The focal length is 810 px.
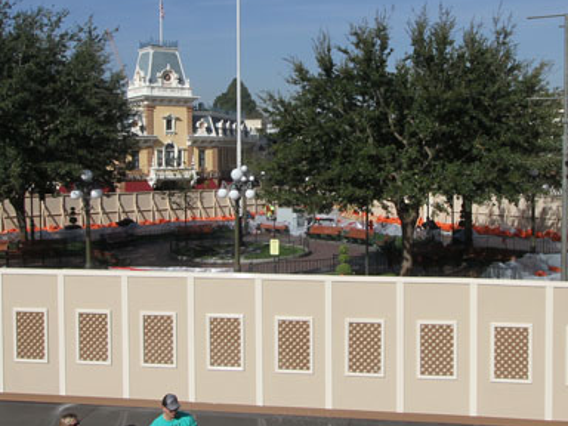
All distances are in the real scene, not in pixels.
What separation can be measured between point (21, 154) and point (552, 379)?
19578 mm

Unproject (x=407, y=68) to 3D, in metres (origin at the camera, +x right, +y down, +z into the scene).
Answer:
(3.84, -4.49, 24.87)

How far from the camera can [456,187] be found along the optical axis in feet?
75.3

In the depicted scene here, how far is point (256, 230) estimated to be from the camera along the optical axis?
151 ft

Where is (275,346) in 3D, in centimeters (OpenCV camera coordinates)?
(-11, 200, 1242)

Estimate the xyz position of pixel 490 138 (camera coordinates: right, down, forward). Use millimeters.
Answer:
(6317, -2299, 24526)

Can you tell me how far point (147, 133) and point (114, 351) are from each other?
6629 centimetres

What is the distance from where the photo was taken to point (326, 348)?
40.2ft

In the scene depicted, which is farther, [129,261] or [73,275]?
[129,261]

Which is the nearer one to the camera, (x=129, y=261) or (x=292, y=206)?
(x=292, y=206)

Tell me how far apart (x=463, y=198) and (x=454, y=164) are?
9.27 feet

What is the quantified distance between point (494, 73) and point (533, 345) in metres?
15.3

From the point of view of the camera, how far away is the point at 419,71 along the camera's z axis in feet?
81.3

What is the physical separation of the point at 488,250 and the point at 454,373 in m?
21.9

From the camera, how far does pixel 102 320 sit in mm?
12919

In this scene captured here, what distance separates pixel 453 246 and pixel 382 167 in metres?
10.7

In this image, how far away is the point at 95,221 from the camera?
47411 mm

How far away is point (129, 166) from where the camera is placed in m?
35.6

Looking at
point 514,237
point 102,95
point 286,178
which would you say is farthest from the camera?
point 514,237

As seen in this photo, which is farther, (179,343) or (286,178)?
(286,178)

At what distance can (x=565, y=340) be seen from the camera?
37.8 feet

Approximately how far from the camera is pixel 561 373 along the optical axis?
38.1 feet

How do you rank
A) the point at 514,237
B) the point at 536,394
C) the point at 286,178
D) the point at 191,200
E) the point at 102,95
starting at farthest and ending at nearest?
the point at 191,200 > the point at 514,237 > the point at 102,95 > the point at 286,178 > the point at 536,394
